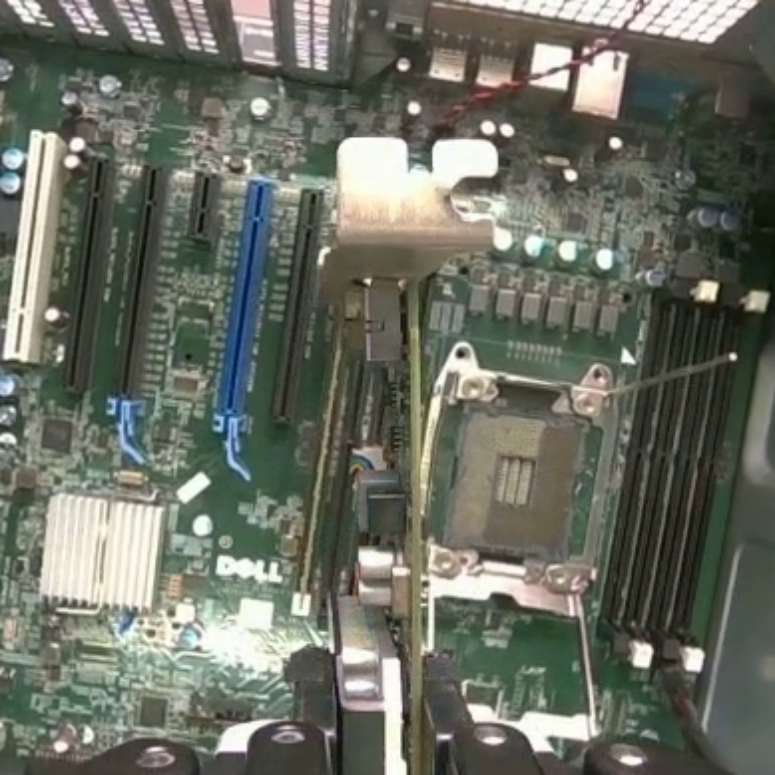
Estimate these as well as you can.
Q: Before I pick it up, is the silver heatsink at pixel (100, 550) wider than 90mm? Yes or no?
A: No
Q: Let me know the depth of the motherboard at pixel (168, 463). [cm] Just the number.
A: 31.1
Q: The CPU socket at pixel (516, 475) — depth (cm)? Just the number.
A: 31.5
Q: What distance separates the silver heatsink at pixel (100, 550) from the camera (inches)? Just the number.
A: 12.0
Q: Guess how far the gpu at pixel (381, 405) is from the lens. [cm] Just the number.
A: 31.0
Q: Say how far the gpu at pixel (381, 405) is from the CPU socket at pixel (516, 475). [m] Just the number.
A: 0.061
